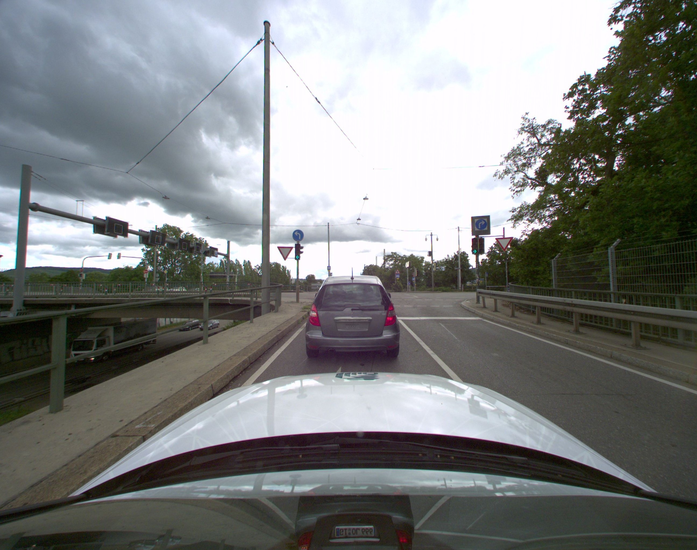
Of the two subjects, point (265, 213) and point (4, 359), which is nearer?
point (265, 213)

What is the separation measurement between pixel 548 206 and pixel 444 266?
131ft

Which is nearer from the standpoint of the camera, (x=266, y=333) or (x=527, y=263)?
(x=266, y=333)

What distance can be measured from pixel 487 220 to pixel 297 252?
1012 centimetres

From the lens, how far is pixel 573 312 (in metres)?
6.39

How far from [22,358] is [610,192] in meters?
47.2

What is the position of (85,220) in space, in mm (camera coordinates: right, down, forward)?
(-19149, -3723, 18678)

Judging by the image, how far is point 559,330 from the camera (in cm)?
657

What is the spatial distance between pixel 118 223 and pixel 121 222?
29cm

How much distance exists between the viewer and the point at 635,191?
8074 mm

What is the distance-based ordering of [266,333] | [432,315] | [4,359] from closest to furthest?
[266,333]
[432,315]
[4,359]

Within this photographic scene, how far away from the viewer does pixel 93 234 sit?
1988 cm

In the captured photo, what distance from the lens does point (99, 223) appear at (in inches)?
772

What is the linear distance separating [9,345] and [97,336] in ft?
25.6

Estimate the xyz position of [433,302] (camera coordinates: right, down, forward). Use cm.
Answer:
(478, 172, 1558)

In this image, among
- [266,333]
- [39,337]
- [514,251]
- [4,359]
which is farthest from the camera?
[39,337]

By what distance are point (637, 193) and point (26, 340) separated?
47.6 m

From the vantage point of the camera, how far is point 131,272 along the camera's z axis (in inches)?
2289

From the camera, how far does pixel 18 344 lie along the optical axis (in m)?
26.2

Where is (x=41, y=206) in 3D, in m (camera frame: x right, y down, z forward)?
(-19.05, -4.01, 15.92)

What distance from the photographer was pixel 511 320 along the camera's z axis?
813cm

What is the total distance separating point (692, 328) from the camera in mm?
4040
